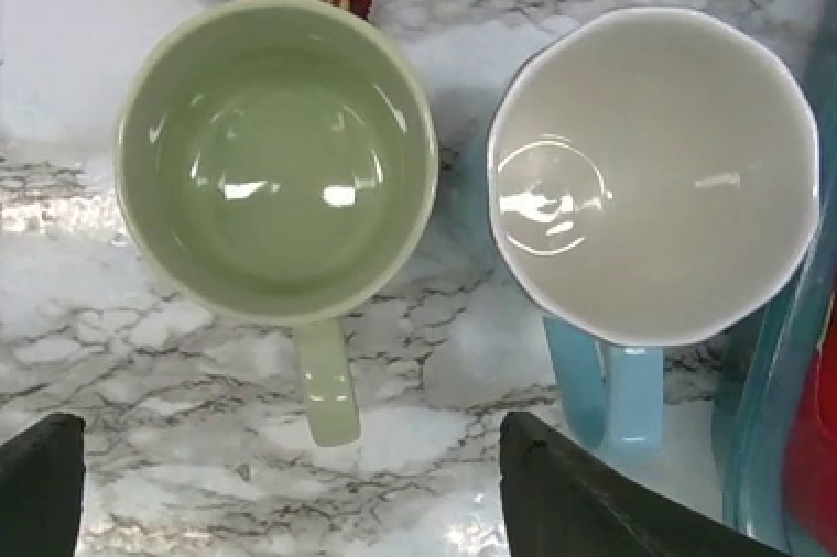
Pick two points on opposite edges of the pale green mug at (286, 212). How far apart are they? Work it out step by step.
Actual size ≈ 8.3 cm
Endpoints: (117, 158), (410, 252)
Apparent size = √((410 - 117)² + (252 - 158)²) = 308 px
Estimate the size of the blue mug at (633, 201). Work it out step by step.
Actual size ≈ 8.3 cm
Endpoints: (544, 315), (759, 42)
Apparent size = √((759 - 544)² + (315 - 42)²) = 347 px
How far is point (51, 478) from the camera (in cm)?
13.2
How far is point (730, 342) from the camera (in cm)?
32.4
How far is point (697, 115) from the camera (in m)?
0.231
